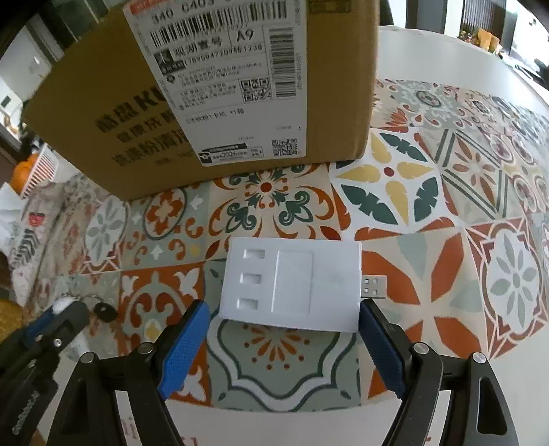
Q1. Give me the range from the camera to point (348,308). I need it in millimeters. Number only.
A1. 102

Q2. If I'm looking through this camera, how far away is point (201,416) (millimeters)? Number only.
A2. 102

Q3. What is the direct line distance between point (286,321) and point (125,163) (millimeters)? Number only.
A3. 162

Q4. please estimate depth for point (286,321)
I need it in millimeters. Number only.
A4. 106

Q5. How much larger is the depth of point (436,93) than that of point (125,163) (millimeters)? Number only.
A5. 38

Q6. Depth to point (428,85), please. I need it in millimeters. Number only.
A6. 191

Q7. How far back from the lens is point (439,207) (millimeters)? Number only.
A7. 129

